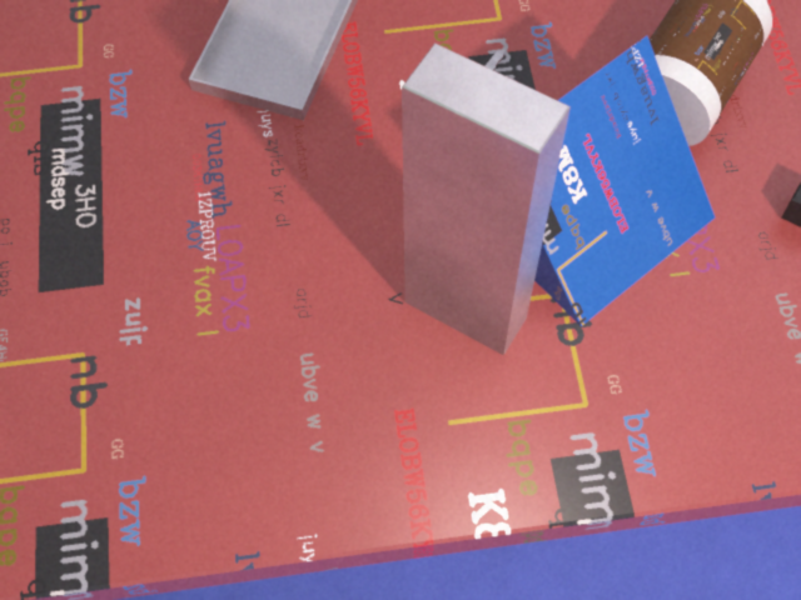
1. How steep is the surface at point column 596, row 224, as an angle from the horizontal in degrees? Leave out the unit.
49
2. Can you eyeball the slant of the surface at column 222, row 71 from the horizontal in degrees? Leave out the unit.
0
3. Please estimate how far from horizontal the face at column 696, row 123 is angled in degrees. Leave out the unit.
90
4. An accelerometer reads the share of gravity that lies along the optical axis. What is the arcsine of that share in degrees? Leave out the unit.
63
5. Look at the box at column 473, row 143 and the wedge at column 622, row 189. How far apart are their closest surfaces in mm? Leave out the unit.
21
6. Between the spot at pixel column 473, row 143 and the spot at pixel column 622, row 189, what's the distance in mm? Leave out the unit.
195
